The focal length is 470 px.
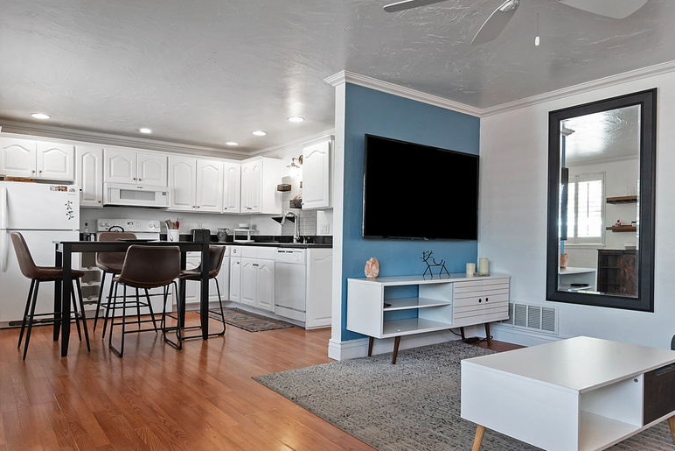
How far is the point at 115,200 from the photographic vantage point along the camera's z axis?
5.88 meters

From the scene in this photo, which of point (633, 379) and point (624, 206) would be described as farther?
point (624, 206)

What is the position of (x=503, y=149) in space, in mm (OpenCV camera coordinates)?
(1659, -758, 4817)

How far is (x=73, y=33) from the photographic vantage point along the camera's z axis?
319 cm

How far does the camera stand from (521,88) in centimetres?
430

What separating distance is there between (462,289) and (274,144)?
3684 mm

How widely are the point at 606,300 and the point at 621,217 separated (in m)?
0.70

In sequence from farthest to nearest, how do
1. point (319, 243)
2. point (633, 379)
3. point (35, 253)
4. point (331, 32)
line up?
point (319, 243), point (35, 253), point (331, 32), point (633, 379)

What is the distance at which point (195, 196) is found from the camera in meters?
6.58

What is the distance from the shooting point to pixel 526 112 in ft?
15.2

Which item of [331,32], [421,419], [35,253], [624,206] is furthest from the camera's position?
[35,253]

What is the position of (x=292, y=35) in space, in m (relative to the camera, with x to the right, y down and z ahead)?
(-0.30, -1.27, 3.24)

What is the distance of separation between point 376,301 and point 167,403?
5.48 feet

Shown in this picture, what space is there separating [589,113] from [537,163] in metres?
0.59

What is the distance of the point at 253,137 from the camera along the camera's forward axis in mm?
6337

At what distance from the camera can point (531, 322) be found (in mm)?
4481

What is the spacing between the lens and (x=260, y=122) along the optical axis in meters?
5.50

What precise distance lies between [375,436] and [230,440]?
2.30 ft

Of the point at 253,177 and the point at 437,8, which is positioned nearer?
the point at 437,8

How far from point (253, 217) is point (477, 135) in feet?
12.1

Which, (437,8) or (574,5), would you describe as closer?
(574,5)

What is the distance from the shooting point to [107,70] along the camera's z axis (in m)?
3.87

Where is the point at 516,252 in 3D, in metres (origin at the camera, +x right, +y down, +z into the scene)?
(1.75, 0.27, 4.66)
